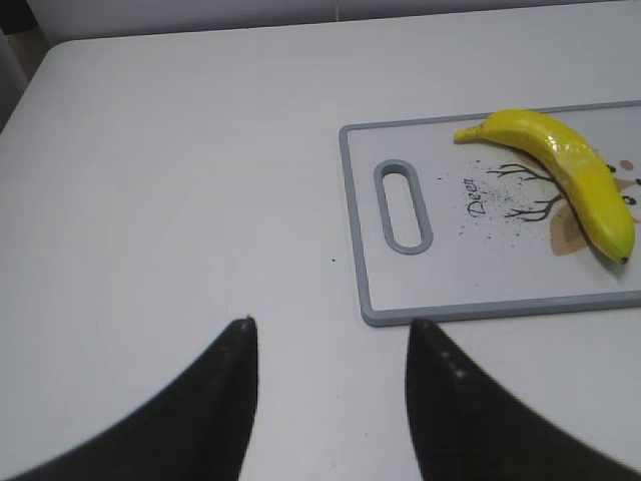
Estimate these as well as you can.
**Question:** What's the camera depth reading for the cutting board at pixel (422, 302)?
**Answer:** about 37.7 centimeters

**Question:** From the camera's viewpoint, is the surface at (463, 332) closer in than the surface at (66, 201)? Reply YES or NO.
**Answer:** YES

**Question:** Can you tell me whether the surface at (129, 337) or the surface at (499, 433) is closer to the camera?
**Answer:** the surface at (499, 433)

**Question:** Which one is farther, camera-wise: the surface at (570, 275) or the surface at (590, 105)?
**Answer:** the surface at (590, 105)

